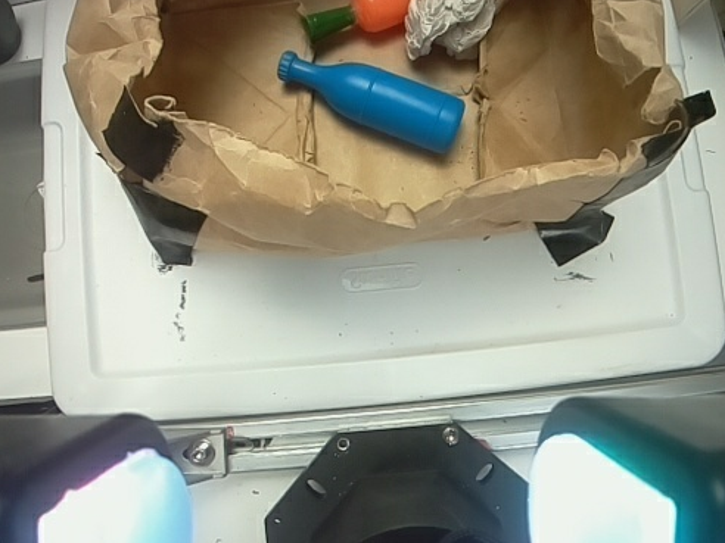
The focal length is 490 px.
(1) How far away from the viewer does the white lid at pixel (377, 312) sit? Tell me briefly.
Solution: I'd say 29.1 centimeters.
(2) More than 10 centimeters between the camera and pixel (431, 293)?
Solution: Yes.
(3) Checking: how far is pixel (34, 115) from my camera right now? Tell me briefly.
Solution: I'd estimate 32.1 centimeters.
